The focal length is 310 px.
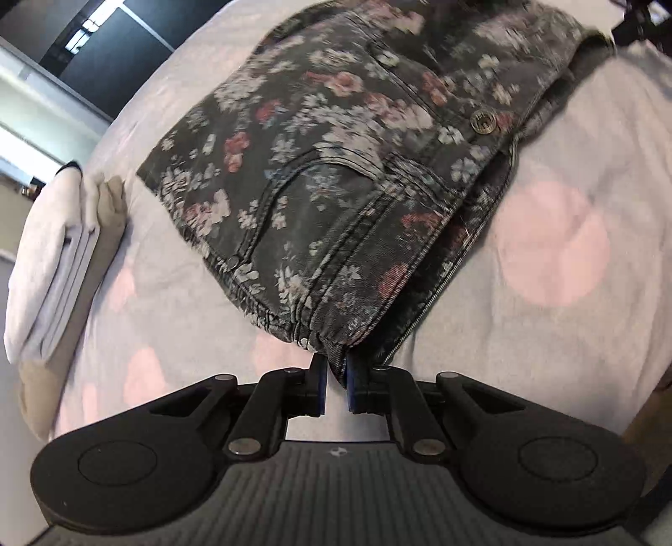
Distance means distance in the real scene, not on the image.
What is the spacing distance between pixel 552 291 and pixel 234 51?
66.8cm

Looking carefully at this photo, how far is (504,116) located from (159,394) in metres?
0.358

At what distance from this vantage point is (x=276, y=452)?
0.197ft

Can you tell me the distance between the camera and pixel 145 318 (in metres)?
0.290

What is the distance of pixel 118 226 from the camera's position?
33.8cm

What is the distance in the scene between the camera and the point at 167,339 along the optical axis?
26.2 cm

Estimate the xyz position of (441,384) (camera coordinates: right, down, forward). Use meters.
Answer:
(0.032, 0.032, 0.094)

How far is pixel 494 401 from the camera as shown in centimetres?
8.1

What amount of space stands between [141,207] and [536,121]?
1.565ft

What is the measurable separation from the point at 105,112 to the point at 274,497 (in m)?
2.430

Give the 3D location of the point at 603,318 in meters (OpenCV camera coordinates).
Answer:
(0.141, 0.019, 0.125)

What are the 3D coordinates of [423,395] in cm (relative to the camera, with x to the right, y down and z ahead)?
(2.6, 3.6, 9.3)

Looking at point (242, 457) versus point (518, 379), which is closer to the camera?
point (242, 457)

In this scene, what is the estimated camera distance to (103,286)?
0.371 m

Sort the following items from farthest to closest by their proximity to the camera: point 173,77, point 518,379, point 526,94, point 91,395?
point 173,77, point 91,395, point 526,94, point 518,379

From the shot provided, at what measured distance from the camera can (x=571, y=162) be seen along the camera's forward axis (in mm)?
155

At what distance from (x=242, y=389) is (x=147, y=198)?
1.365ft

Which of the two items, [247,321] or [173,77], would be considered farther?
[173,77]

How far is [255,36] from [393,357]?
25.24 inches

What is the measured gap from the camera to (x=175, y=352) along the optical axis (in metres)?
0.252

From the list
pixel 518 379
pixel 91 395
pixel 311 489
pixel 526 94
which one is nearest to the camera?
pixel 311 489

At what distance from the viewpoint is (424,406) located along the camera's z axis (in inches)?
3.07

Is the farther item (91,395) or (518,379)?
(91,395)
